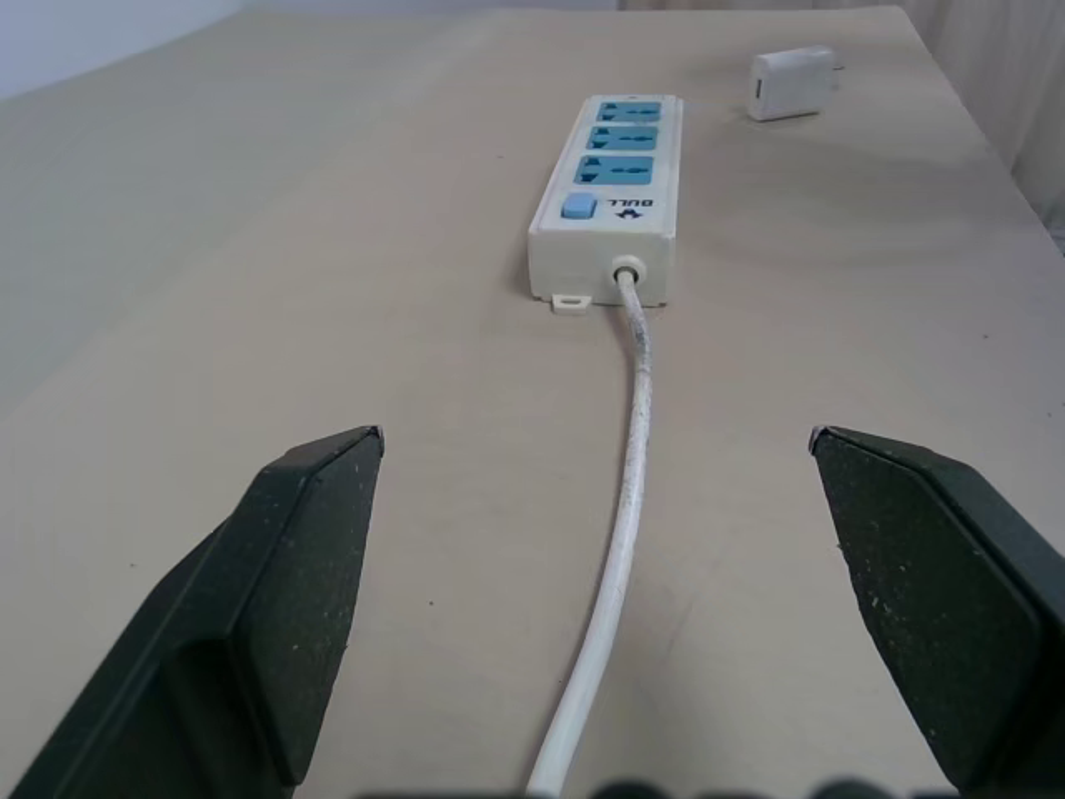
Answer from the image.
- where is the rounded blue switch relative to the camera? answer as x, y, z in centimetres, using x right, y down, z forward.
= (1.7, -7.4, 25.0)
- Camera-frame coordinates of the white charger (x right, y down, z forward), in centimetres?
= (15.9, -19.6, 39.7)
